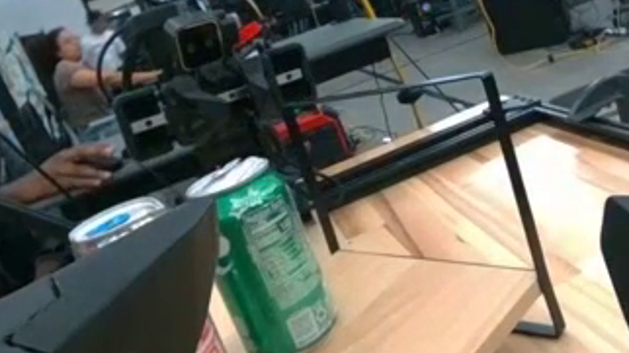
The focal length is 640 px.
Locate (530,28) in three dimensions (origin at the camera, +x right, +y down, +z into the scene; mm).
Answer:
(1600, -1095, 4486)

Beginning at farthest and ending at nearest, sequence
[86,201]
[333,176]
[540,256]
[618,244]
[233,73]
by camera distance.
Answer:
[86,201]
[333,176]
[233,73]
[540,256]
[618,244]

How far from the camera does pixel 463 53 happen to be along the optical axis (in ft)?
15.80

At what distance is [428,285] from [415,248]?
0.523 feet

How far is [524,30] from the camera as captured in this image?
450.9cm

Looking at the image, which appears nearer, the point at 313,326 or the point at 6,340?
the point at 6,340

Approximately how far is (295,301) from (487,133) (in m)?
0.48

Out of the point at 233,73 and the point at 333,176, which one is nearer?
the point at 233,73

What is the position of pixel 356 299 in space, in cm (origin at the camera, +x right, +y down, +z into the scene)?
(3.1, 8.6, 45.6)

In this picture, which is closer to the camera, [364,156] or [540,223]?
[540,223]

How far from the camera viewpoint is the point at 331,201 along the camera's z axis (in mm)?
778

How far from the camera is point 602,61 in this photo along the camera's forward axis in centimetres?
366.9

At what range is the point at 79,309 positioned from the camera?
0.233ft

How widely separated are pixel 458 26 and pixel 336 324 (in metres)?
4.93

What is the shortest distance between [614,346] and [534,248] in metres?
0.07

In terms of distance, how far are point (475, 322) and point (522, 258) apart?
0.15 metres

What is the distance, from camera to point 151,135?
0.59m

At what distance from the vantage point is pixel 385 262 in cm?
49.0

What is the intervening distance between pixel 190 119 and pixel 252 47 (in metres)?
0.11

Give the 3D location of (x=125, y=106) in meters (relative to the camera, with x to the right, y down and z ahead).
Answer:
(-0.168, -0.064, 0.576)

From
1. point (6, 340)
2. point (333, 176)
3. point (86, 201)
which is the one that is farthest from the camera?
point (86, 201)

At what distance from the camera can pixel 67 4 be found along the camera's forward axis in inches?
193.74

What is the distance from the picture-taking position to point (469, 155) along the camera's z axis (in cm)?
78.0
